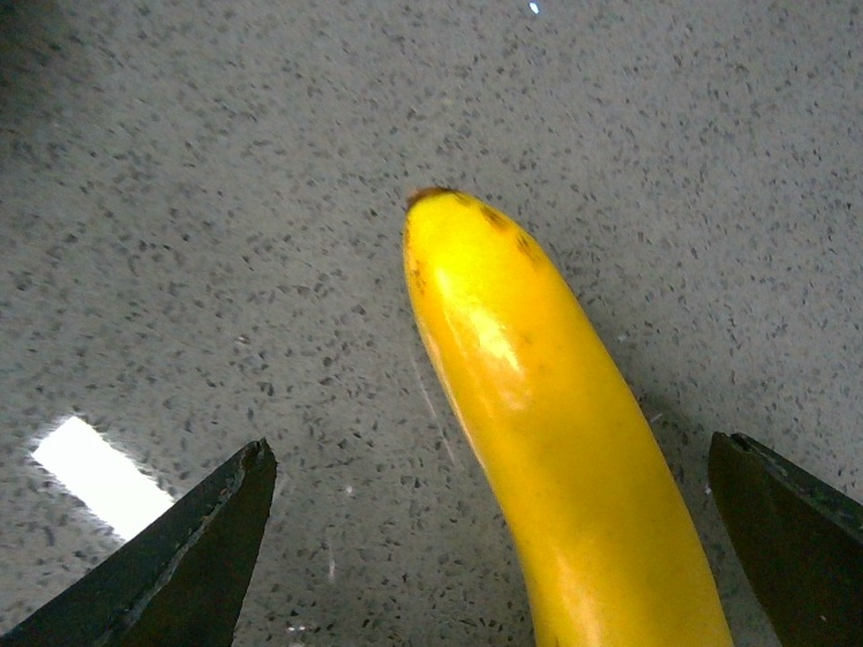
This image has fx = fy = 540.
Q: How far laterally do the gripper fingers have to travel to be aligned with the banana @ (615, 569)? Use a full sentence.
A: The arm's lateral step to align the jaws with the banana @ (615, 569) is 0.026m to the right.
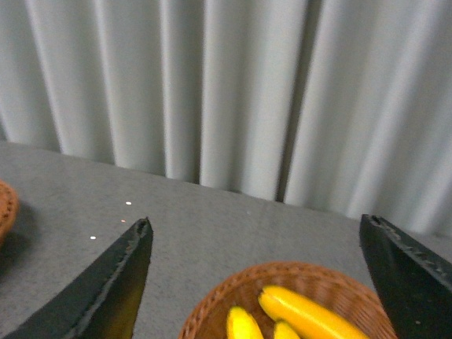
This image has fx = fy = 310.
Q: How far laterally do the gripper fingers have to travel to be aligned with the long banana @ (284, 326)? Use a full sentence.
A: The arm's lateral step to align the jaws with the long banana @ (284, 326) is 0.061m to the right.
